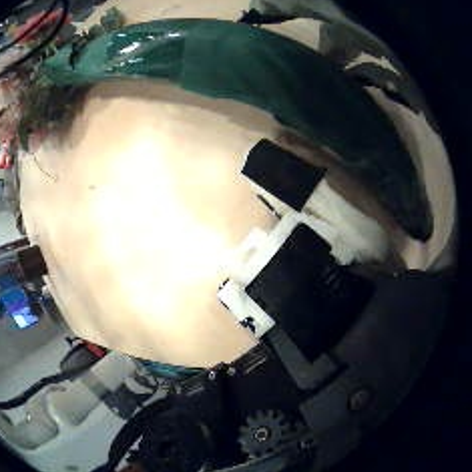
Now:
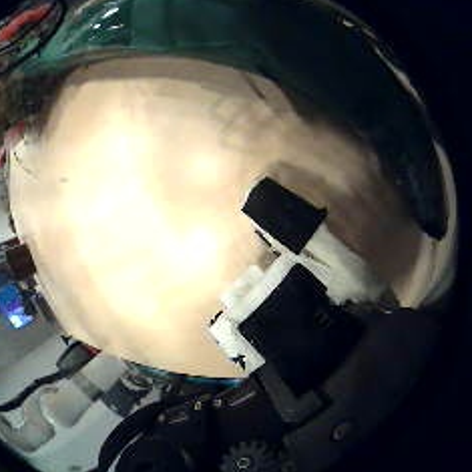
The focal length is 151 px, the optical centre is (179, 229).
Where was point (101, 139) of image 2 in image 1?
[127, 155]
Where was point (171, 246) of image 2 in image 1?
[188, 247]
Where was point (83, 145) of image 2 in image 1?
[109, 158]
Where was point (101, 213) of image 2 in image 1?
[126, 219]
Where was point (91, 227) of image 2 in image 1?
[115, 231]
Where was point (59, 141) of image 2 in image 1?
[82, 151]
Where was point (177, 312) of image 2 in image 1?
[190, 305]
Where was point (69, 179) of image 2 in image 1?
[96, 187]
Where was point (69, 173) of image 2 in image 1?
[94, 182]
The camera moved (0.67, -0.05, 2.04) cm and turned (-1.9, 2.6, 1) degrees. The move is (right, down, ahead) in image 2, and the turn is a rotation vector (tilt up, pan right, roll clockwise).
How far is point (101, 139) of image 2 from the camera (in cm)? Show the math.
Match in image 1: (127, 155)
Lens distortion: too large to triangulate
Estimated depth ≈ 9.2 cm
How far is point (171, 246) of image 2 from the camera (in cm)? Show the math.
Match in image 1: (188, 247)
Lens distortion: small
Without the rotation = (188, 247) rotated by (1.9, -2.6, -1) degrees = (181, 242)
Disparity in x = 181 − 171 = 10 px
Pixels from centre = 181 − 179 = 2 px
Depth = (focal length × move right − pixels from centre × move ahead) ÷ disparity = (151 × 0.67 − 2 × 2.04) ÷ 10 = (101.17 − 4.08) ÷ 10 = 97.09 ÷ 10 = 9.7 cm
